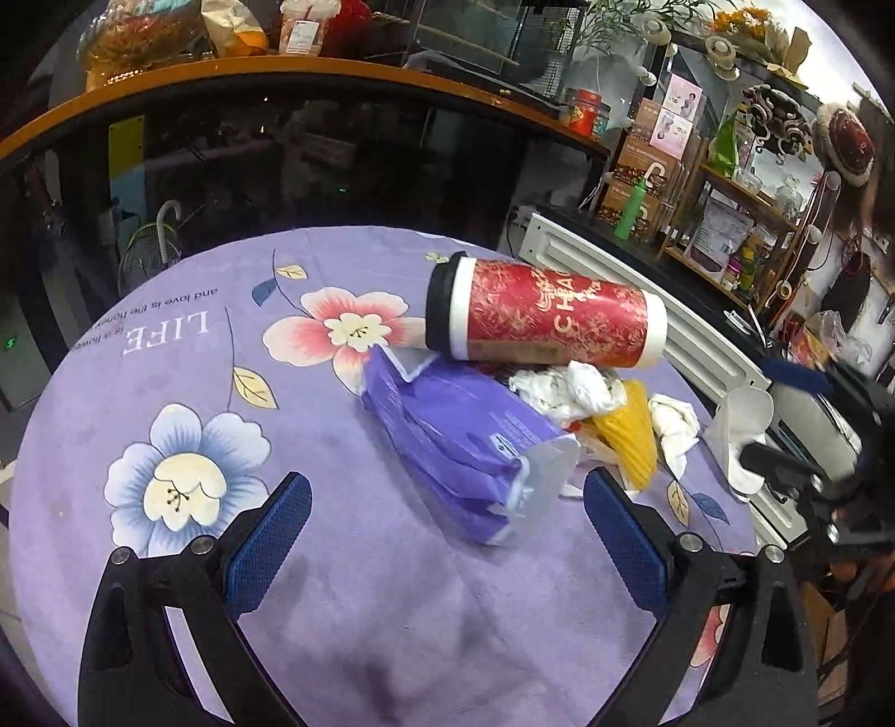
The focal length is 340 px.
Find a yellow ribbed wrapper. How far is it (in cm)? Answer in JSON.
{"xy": [629, 441], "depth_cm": 22.2}
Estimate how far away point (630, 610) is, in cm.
16.5
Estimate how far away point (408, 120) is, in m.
1.307
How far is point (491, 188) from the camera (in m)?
1.288
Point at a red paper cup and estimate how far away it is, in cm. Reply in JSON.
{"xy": [546, 319], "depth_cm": 22.4}
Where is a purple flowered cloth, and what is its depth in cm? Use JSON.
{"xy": [168, 391], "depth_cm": 20.5}
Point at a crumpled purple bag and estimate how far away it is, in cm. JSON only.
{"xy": [453, 441], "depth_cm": 18.2}
